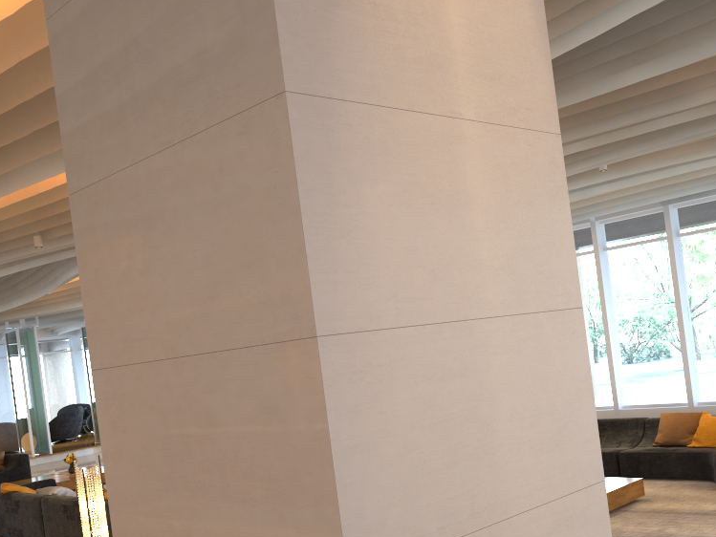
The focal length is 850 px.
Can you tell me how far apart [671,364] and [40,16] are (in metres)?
11.6

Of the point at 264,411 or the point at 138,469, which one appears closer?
the point at 264,411

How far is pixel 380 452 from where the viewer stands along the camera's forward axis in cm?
223

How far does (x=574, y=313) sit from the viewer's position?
9.70 ft

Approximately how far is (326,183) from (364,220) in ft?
0.50

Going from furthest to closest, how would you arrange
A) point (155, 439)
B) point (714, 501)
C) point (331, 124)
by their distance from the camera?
point (714, 501) → point (155, 439) → point (331, 124)

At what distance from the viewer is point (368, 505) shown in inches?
85.4

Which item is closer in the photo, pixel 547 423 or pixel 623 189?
pixel 547 423

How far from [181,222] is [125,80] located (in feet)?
1.75

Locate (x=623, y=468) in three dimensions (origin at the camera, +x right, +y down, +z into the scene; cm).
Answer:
(293, 220, 905)

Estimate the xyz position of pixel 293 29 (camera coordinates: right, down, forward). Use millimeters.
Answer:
(-162, -611, 2255)

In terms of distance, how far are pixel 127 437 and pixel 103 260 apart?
604 millimetres

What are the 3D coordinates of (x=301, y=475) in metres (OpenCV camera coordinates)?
(-0.15, 0.54, 2.20)

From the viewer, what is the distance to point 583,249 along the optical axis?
1506cm

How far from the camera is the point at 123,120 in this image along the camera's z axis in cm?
280

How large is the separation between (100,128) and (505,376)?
1558mm

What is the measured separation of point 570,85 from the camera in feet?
21.5

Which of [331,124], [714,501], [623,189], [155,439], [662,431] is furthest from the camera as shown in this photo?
[623,189]

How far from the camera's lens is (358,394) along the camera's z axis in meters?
2.21

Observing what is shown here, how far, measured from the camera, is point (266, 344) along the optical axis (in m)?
2.30

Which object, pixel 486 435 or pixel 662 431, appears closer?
pixel 486 435

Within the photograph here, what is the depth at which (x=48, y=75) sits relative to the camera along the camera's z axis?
18.7ft

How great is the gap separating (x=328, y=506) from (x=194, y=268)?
834 mm
